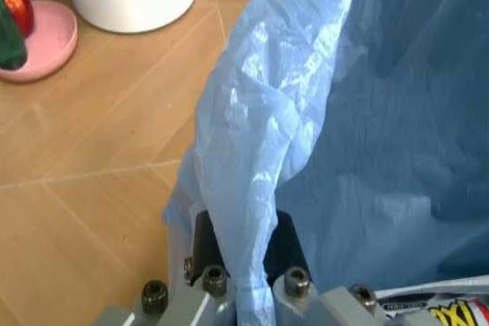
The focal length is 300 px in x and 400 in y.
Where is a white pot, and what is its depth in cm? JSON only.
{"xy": [117, 5], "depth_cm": 68.2}
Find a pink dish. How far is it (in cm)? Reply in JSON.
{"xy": [51, 44], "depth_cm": 68.0}
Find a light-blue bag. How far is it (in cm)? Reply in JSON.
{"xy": [396, 67], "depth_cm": 17.0}
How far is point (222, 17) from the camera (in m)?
0.778
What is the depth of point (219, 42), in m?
0.729
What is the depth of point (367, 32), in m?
0.162
